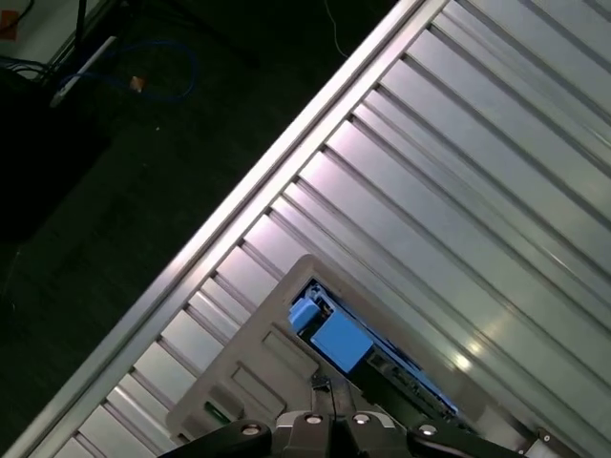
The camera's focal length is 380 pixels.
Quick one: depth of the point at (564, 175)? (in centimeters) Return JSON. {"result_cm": 35.3}
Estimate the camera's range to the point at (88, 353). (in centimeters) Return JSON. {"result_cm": 114.0}
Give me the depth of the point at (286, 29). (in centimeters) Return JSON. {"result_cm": 117.6}
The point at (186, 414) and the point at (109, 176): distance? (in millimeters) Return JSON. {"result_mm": 1028}
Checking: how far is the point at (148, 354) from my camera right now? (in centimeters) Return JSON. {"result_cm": 35.2}
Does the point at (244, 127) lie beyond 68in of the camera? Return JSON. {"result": false}
